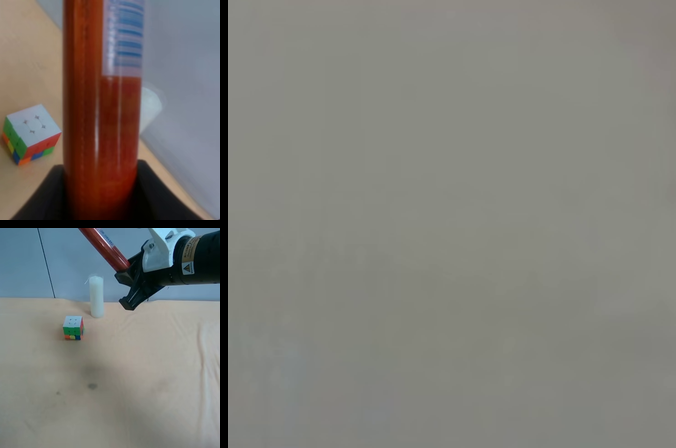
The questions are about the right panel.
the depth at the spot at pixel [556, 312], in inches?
16.5

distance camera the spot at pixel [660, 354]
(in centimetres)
41.3

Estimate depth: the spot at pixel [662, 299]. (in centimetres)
42.9

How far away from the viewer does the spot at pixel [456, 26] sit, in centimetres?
50.4

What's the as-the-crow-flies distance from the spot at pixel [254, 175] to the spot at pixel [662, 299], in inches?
6.6

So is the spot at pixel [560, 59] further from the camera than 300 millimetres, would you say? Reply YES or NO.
YES

